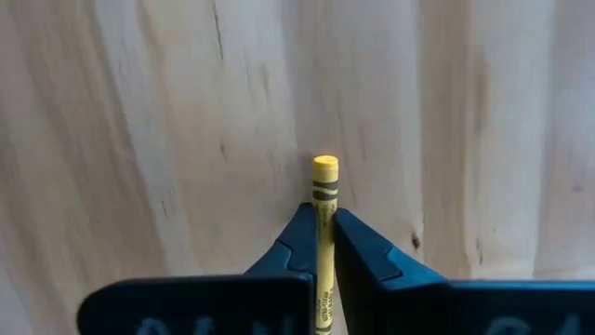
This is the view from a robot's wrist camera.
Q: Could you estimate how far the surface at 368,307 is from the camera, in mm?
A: 64
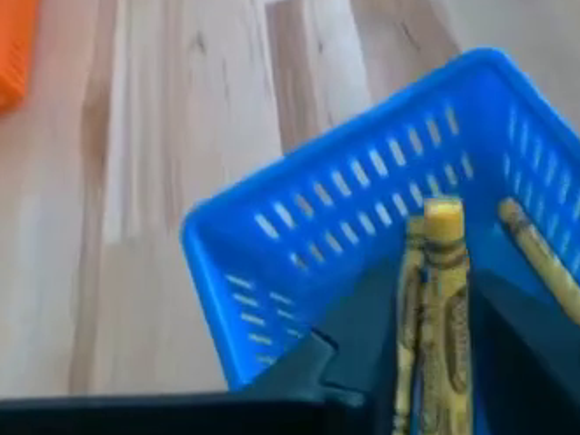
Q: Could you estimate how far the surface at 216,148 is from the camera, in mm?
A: 268
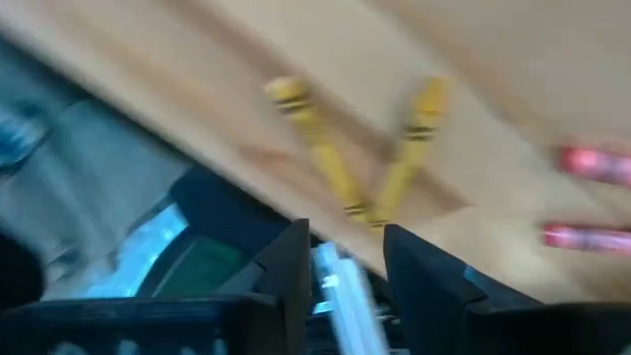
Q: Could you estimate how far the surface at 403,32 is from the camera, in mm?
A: 94
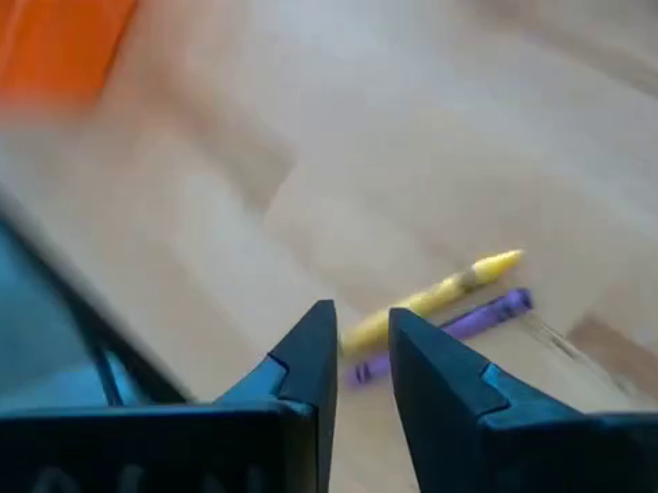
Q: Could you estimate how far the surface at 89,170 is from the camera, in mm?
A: 239
